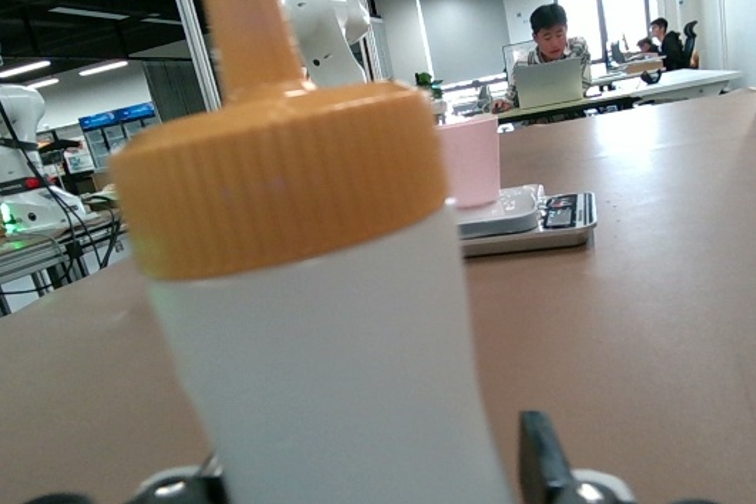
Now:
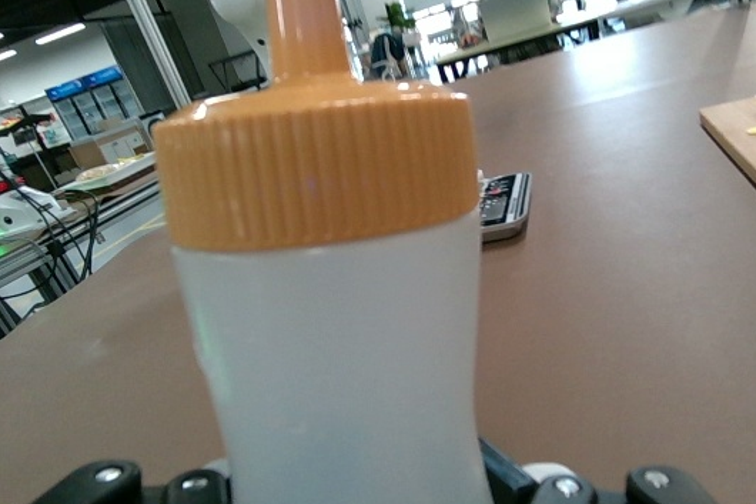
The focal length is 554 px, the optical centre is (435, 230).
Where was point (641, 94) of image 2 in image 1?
[691, 146]
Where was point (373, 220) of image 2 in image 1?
moved
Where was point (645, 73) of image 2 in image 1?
[691, 132]
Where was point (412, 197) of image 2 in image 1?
moved
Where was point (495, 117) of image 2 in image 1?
[538, 159]
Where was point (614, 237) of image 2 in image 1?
[694, 245]
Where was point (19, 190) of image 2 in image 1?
[49, 188]
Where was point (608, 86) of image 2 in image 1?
[654, 140]
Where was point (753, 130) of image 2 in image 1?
out of view
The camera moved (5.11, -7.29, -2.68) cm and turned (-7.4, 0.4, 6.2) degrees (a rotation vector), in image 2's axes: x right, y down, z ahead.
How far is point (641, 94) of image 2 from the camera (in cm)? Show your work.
Match in image 1: (691, 146)
Lens distortion: small
Corrected for the turn = (691, 146) rotated by (7.4, -0.4, -6.2) degrees = (680, 43)
Shift in y = 43 − 94 = -51 px
Pixels from centre = 43 − 230 = -187 px
Depth = (focal length × move down − pixels from centre × move ahead) / shift = (554 × (-7.29) − (-187) × (-2.68)) / (-51) = (-4038.66 − 501.16) / (-51) = -4539.82 / (-51) = 89.0 cm
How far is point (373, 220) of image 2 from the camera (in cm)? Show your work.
Match in image 1: it moved, so can't triangulate
Depth by eye ≈ 6.8 cm
